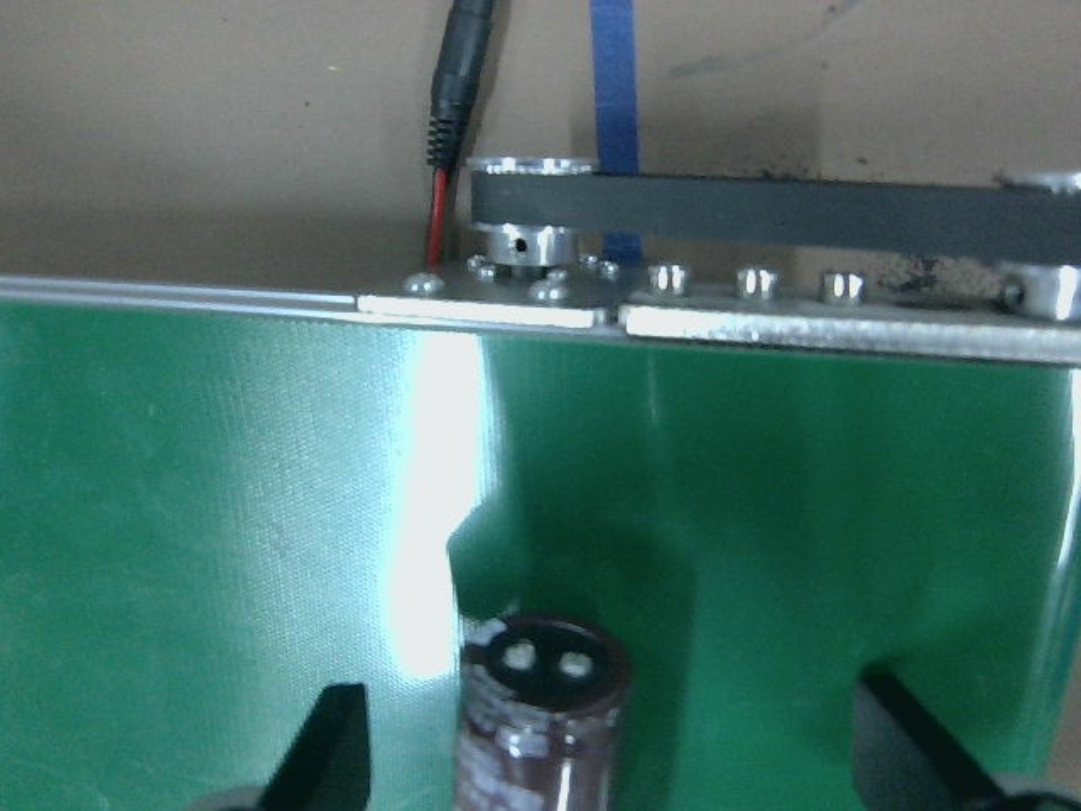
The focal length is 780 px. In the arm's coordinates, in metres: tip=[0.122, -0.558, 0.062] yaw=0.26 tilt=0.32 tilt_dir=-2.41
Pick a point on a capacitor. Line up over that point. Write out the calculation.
Capacitor: at (546, 680)
Spot straight below the gripper: (603, 694)
Error right in the image ≈ -0.006 m
Error up in the image ≈ 0.017 m
Image right, in the arm's axes = (cos(yaw), sin(yaw)) = (cos(0.26), sin(0.26)) = (0.966, 0.257)
Image up, in the arm's axes = (-sin(yaw), cos(yaw)) = (-0.257, 0.966)
Move = error right · image right + error up · image up = -0.006 · (0.966, 0.257) + 0.017 · (-0.257, 0.966) = (-0.010, 0.015) m
Goal = tip + move = (0.122, -0.558) + (-0.010, 0.015) = (0.112, -0.543) m
Distance to move = √((-0.010)² + 0.015²) = 0.018 m
Lined up to begin with (within 0.02 m)? 0.018 < 0.02, so yes
